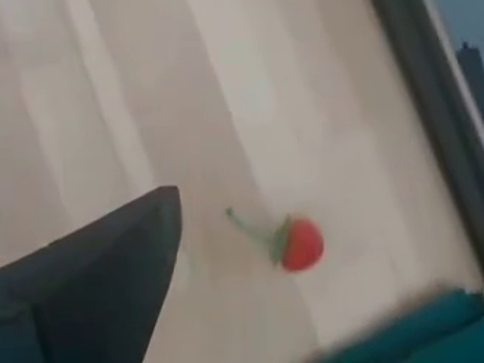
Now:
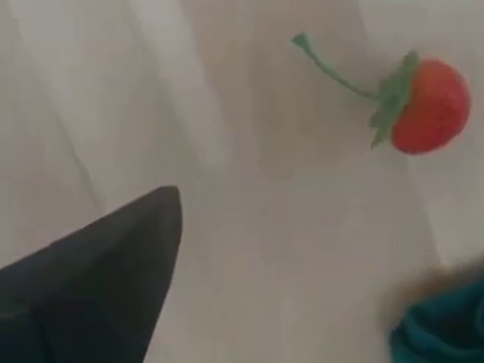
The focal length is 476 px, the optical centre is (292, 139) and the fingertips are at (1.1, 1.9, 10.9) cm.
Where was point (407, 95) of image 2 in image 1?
[288, 238]
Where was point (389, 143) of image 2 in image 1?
[280, 266]
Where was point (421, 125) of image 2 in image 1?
[298, 255]
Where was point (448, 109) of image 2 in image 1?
[312, 245]
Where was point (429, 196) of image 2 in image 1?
[308, 298]
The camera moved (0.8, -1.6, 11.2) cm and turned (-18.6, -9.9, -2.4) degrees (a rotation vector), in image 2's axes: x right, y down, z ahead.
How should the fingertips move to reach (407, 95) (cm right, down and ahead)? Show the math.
In image 1: (288, 238)
Lens distortion: small
With the camera's turn undone = (288, 238) rotated by (18.6, 9.9, 2.4) degrees = (370, 83)
Parallax in x = 370 - 407 = -37 px
Pixels from centre = 370 - 292 = 78 px
Depth = (focal length * move right - pixels from centre * move ahead) / parallax = (476 * 0.8 - 78 * 11.2) / (-37) = (380.8 - 873.6) / (-37) = -492.8 / (-37) = 13.3 cm
Right of the camera = (x - centre x) * depth / focal length = (407 - 292) * 13.3 / 476 = 3.2 cm
Down from the camera = (y - centre y) * depth / focal length = (95 - 139) * 13.3 / 476 = -1.2 cm
From the fingertips = (right, down, depth) - fingertips = (3.2, -1.2, 13.3) - (1.1, 1.9, 10.9) = (2.1, -3.1, 2.4) cm
Would the fingertips close on that exact spot? no
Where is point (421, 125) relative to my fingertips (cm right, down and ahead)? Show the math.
In image 1: (298, 255)
Lens distortion: small
With the camera's turn undone = (298, 255) rotated by (18.6, 9.9, 2.4) degrees = (379, 100)
Parallax in x = 379 - 421 = -42 px
Pixels from centre = 379 - 292 = 87 px
Depth = (focal length * move right - pixels from centre * move ahead) / parallax = (476 * 0.8 - 87 * 11.2) / (-42) = (380.8 - 974.4) / (-42) = -593.6 / (-42) = 14.1 cm
Right of the camera = (x - centre x) * depth / focal length = (421 - 292) * 14.1 / 476 = 3.8 cm
Down from the camera = (y - centre y) * depth / focal length = (125 - 139) * 14.1 / 476 = -0.4 cm
From the fingertips = (right, down, depth) - fingertips = (3.8, -0.4, 14.1) - (1.1, 1.9, 10.9) = (2.7, -2.3, 3.2) cm
Would the fingertips close on that exact spot? no
